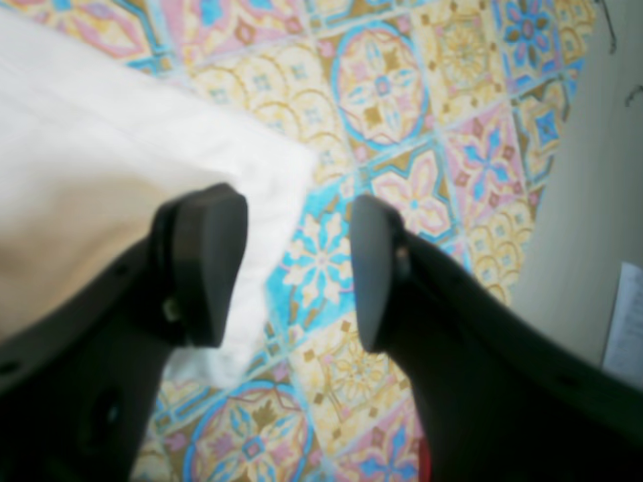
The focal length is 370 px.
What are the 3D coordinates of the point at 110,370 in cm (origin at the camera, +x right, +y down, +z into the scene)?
(-4.0, 2.4, 6.5)

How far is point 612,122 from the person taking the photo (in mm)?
448

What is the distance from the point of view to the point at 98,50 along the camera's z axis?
175mm

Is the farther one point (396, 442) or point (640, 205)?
point (640, 205)

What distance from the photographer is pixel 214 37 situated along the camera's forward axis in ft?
0.675

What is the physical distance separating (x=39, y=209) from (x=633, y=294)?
64.3cm

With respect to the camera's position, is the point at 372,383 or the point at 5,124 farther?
the point at 372,383

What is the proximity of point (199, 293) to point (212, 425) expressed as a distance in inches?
6.91

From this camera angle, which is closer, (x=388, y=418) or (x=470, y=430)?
(x=470, y=430)

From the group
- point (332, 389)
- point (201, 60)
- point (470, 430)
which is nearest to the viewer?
point (470, 430)

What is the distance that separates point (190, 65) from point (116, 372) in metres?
0.185

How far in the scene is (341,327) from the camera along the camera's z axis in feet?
0.868

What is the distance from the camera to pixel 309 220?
0.246 m

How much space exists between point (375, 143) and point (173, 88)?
0.476 feet

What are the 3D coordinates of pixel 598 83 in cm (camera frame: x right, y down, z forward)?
(29.8, -17.1, 42.6)

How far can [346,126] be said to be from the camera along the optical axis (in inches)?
10.12

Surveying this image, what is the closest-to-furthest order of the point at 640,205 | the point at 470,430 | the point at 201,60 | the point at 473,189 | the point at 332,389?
the point at 470,430 → the point at 201,60 → the point at 332,389 → the point at 473,189 → the point at 640,205

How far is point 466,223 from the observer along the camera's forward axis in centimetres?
32.6

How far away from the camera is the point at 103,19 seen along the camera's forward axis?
6.92 inches

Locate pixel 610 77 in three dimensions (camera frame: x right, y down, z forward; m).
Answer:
(0.320, -0.182, 0.439)

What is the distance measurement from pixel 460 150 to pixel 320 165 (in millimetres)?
136

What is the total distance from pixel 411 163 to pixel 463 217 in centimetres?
7.2

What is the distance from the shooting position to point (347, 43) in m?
0.253
